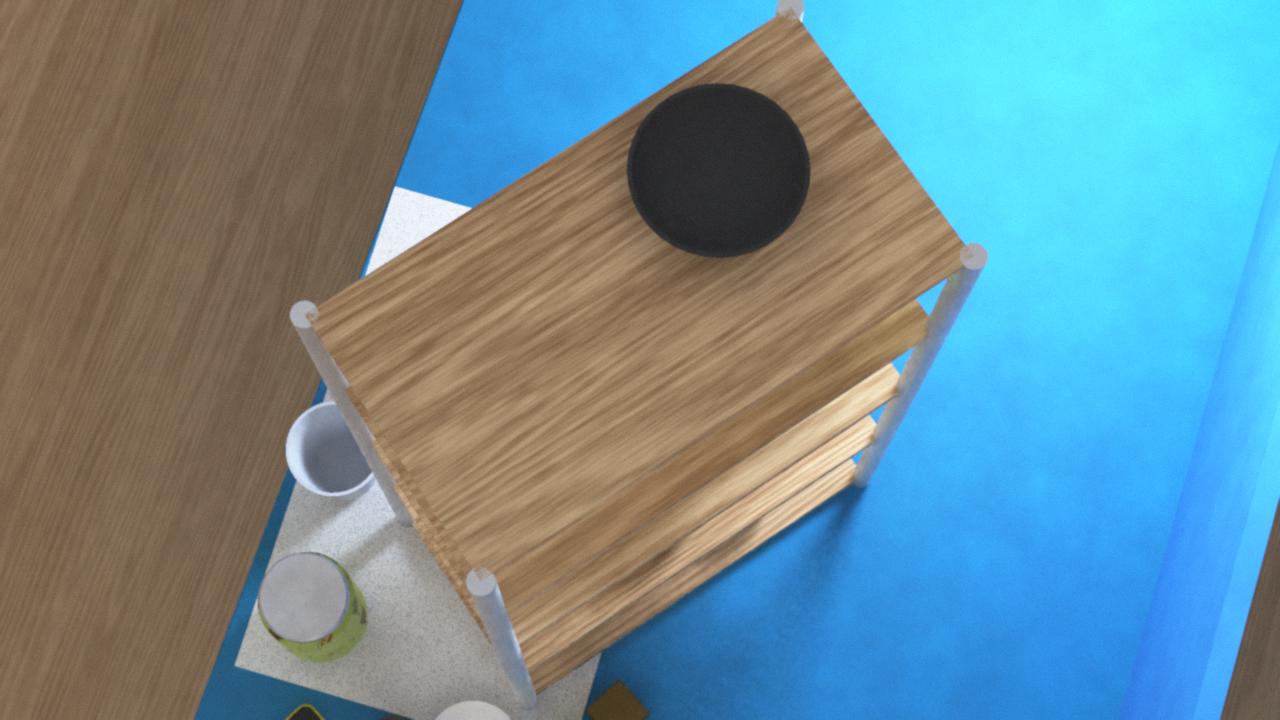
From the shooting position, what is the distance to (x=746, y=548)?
2180 mm

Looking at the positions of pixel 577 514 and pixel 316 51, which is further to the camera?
pixel 316 51

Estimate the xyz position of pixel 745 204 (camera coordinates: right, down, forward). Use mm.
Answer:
(68, -100, 1502)

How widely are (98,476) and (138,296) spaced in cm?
23.5

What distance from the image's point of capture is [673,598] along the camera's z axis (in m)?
2.168

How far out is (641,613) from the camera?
2165mm

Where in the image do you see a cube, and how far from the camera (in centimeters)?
(617, 705), 211.8 centimeters

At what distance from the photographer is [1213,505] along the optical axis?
203.2 centimetres

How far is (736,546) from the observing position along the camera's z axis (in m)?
2.180

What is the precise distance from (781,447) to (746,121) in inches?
15.69

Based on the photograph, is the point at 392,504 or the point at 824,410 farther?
the point at 392,504

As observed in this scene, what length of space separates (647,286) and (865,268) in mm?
140

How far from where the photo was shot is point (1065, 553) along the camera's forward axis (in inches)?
86.47

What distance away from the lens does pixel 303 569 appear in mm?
2053

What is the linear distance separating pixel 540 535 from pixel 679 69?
94.9cm

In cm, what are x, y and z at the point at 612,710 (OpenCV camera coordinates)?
(-2.5, 31.7, 211.7)

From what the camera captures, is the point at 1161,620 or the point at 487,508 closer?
the point at 487,508

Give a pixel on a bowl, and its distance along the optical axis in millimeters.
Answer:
(718, 170), 1507 millimeters

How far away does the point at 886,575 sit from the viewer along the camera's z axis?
7.186 ft
